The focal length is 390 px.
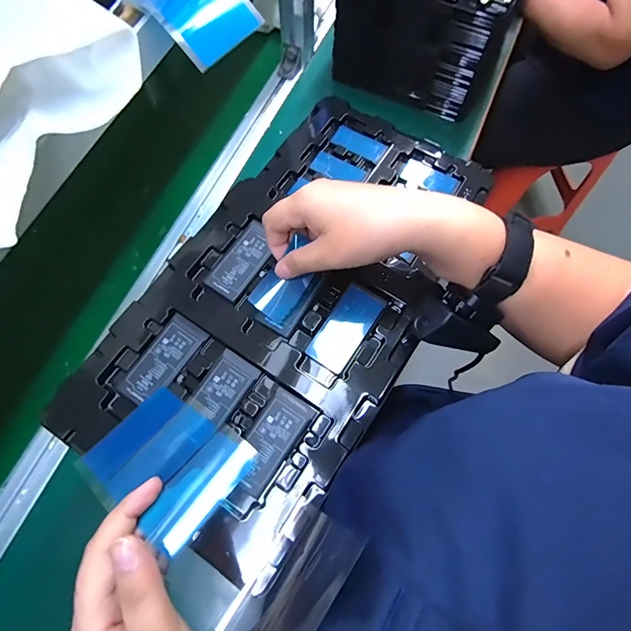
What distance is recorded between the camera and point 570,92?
0.835 metres

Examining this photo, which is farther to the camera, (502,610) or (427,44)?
(427,44)

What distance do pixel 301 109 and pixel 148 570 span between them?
615 mm

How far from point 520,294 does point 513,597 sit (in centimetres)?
19.6

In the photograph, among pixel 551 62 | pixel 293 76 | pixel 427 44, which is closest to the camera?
pixel 427 44

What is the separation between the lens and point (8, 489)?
0.433 m

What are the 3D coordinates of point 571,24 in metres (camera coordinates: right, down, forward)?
(0.438, -0.497, 0.659)

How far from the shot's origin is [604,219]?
1.545 meters

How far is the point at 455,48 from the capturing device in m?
0.507

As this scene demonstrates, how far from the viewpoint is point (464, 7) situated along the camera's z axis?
0.470m

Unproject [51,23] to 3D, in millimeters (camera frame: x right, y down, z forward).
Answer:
(-166, -184, 243)

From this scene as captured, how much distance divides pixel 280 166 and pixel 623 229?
5.309 feet

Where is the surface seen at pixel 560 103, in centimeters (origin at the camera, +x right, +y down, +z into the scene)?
(54.9, -47.5, 86.4)

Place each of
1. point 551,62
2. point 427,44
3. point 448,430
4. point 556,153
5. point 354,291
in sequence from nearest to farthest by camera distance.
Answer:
point 448,430 < point 354,291 < point 427,44 < point 551,62 < point 556,153

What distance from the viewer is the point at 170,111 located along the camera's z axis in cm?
63.6

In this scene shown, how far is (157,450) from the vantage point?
0.303m

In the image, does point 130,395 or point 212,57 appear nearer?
point 130,395

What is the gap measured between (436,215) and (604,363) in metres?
0.131

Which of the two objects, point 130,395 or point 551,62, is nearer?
point 130,395

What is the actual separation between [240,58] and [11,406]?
2.411 feet

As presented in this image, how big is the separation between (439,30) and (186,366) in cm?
52.2

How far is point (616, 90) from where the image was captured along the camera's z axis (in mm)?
777

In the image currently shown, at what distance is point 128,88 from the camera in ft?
0.899
